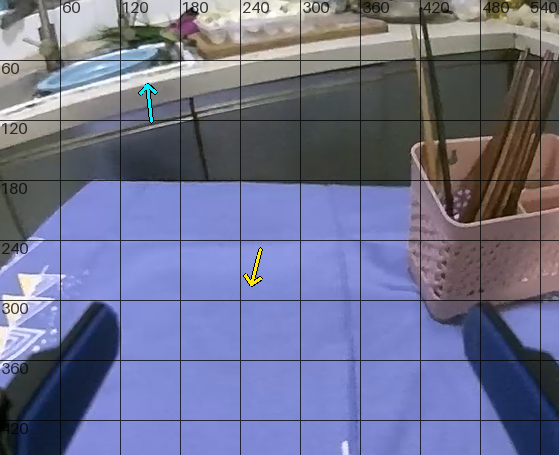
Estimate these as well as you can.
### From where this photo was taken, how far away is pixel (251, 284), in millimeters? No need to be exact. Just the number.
388

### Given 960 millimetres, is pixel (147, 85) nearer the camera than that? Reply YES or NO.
YES

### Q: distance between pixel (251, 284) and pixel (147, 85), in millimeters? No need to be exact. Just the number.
422

